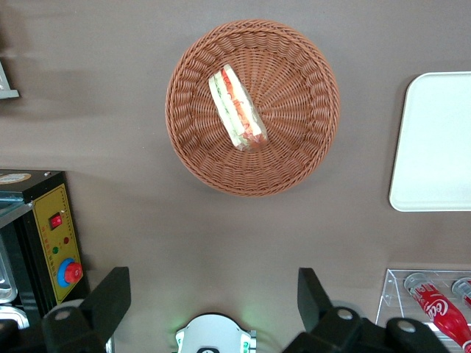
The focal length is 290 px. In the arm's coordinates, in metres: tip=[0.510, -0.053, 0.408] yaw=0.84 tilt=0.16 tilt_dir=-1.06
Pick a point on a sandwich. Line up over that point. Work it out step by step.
Sandwich: at (237, 109)
Where the gripper would land: (240, 141)
Gap right in the picture ≈ -0.001 m
Gap up in the picture ≈ 0.067 m
Picture right, in the arm's axes = (cos(yaw), sin(yaw)) = (cos(0.84), sin(0.84)) = (0.667, 0.745)
Picture up, in the arm's axes = (-sin(yaw), cos(yaw)) = (-0.745, 0.667)
Move = gap right * picture right + gap up * picture up = -0.001 * (0.667, 0.745) + 0.067 * (-0.745, 0.667) = (-0.051, 0.044) m
Target = tip + move = (0.510, -0.053) + (-0.051, 0.044) = (0.459, -0.009) m
Length of the move = sqrt((-0.051)^2 + 0.044^2) = 0.067 m
Lined up before the move (within 0.02 m)? 0.067 >= 0.02, so no
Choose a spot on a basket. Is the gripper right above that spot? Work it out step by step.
Basket: at (295, 147)
Where the gripper would land: (240, 141)
Gap right in the picture ≈ 0.104 m
Gap up in the picture ≈ -0.011 m
Picture right, in the arm's axes = (cos(yaw), sin(yaw)) = (cos(0.84), sin(0.84)) = (0.667, 0.745)
Picture up, in the arm's axes = (-sin(yaw), cos(yaw)) = (-0.745, 0.667)
Move = gap right * picture right + gap up * picture up = 0.104 * (0.667, 0.745) + (-0.011) * (-0.745, 0.667) = (0.078, 0.070) m
Target = tip + move = (0.510, -0.053) + (0.078, 0.070) = (0.588, 0.017) m
Length of the move = sqrt(0.078^2 + 0.070^2) = 0.105 m
Lined up (within 0.02 m)? 0.105 >= 0.02, so no
